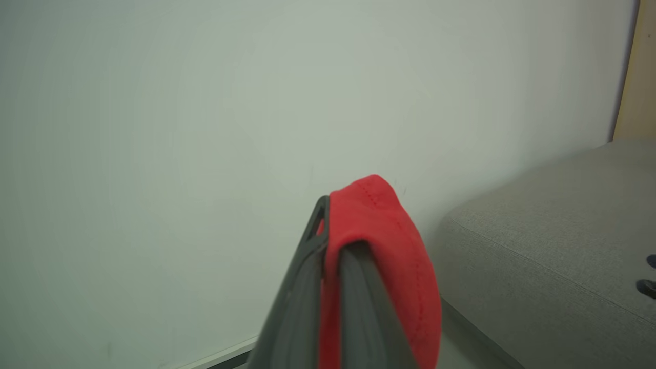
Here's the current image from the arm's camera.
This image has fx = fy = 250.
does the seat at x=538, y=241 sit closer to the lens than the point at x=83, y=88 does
no
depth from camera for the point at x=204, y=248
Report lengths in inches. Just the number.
20.8
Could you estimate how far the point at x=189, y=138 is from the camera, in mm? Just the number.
465
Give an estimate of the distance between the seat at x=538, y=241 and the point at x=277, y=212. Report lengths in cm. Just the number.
52.8
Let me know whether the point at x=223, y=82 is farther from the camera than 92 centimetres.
no
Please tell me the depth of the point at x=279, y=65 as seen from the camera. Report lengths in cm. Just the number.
48.7
